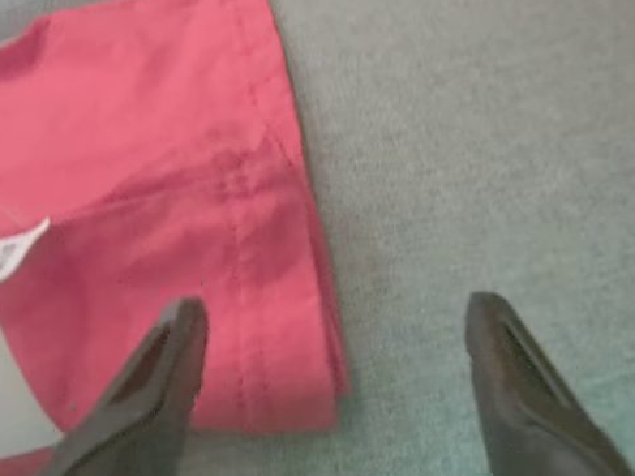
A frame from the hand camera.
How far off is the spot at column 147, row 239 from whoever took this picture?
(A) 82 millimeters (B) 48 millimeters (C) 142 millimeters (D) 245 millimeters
(C)
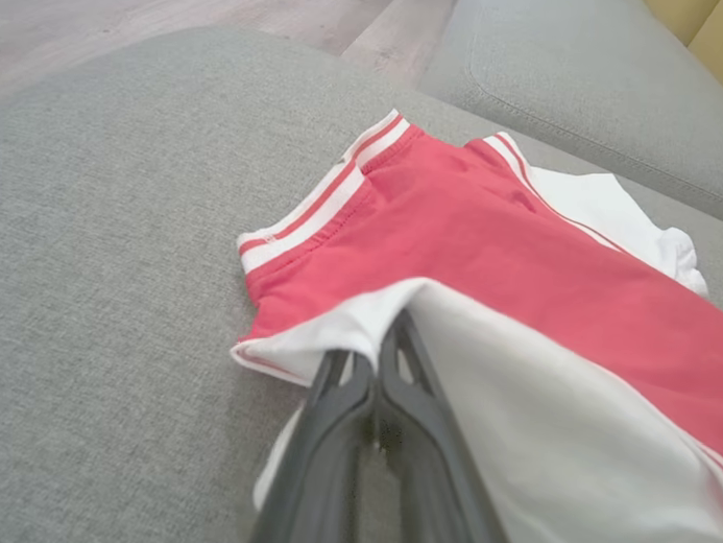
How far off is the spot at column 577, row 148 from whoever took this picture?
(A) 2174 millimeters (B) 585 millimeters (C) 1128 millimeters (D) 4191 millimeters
(B)
